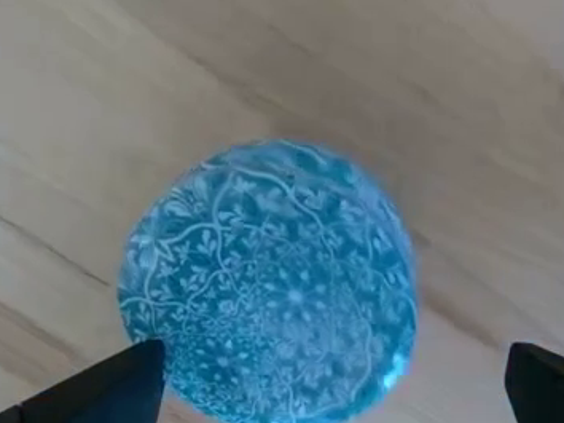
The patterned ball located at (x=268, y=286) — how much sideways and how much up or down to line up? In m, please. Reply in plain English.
Needs 0.015 m to the left and 0.021 m up to point at the patterned ball located at (x=268, y=286).
